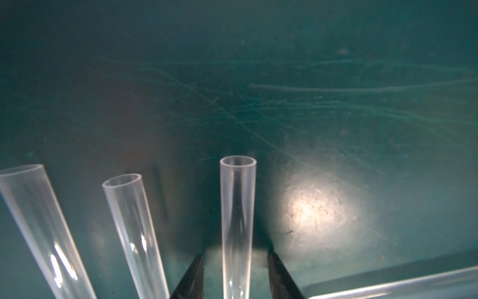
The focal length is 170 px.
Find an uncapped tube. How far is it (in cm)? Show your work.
Position in the image: (238, 207)
Edges: (221, 227), (253, 227)
Size in pixels = 253 - 221 = 32 px
True size: about 1.6 cm
Distance = focal length * true size / size in pixels = 170 * 1.6 / 32 = 8.5 cm
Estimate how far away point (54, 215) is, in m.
0.090
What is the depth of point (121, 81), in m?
0.071
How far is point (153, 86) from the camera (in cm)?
7.1
